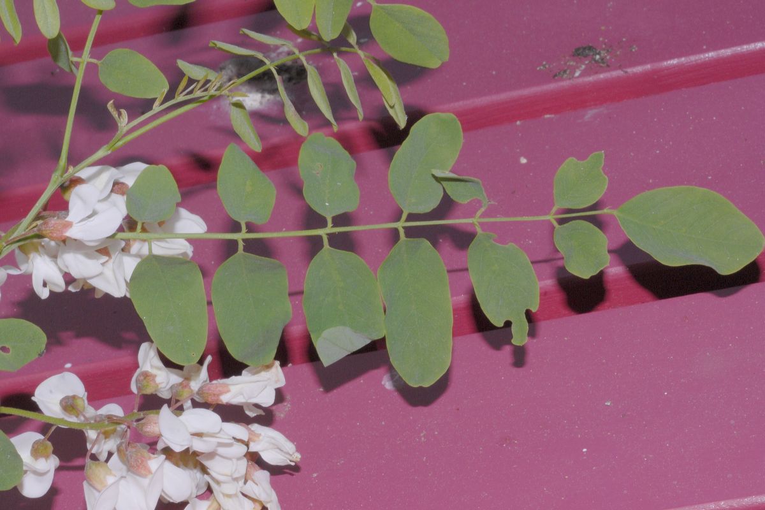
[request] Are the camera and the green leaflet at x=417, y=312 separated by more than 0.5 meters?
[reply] no
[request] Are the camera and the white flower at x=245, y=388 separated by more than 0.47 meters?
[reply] no
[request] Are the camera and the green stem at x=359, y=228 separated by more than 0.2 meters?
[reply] yes
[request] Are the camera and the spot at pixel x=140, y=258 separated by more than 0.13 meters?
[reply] yes
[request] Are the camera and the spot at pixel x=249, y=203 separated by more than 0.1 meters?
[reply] yes
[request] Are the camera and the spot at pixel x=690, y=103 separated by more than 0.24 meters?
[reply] yes
